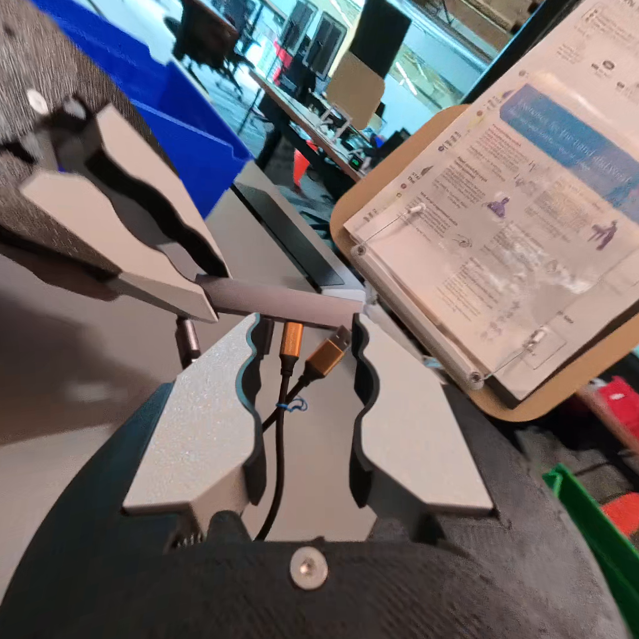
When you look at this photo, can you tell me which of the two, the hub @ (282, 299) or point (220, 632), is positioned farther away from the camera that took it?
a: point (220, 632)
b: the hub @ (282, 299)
b
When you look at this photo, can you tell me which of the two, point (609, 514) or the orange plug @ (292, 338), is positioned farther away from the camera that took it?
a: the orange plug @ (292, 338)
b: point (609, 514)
b
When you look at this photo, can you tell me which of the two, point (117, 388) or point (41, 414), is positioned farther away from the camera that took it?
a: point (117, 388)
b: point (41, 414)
a
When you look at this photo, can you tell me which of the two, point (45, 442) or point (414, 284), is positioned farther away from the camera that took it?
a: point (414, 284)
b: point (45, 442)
a
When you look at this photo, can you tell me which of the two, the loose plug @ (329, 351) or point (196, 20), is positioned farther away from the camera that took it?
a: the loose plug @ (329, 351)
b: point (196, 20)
b
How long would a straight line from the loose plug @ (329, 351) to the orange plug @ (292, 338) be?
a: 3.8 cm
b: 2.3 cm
b
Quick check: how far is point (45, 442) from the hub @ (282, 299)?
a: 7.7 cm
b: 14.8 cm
b
